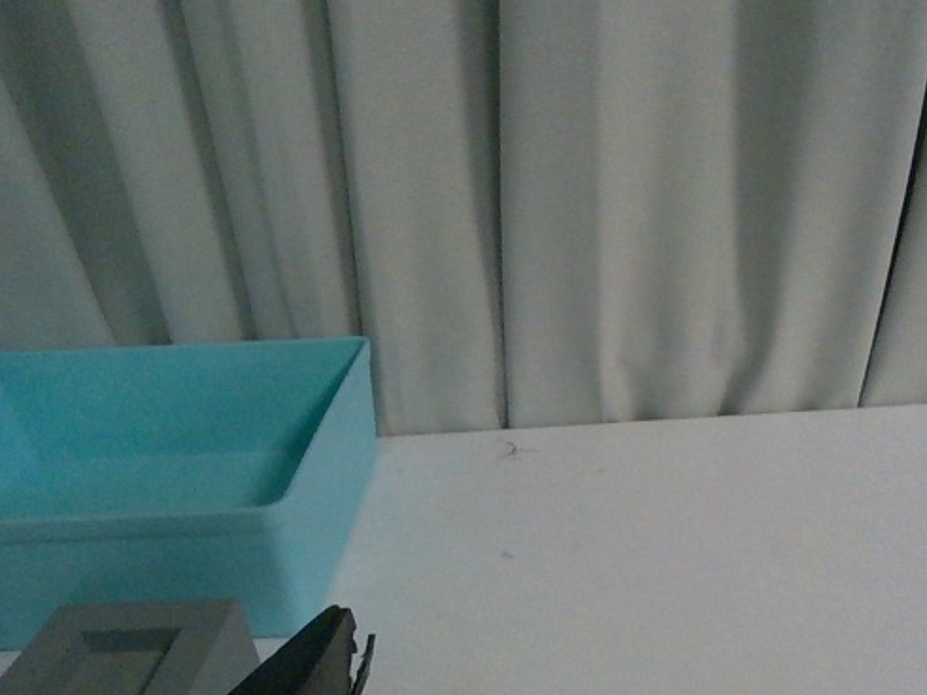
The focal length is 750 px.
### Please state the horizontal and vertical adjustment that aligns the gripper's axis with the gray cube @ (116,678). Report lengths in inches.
left 8.6, then down 7.8

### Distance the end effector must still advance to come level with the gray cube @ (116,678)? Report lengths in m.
0.168

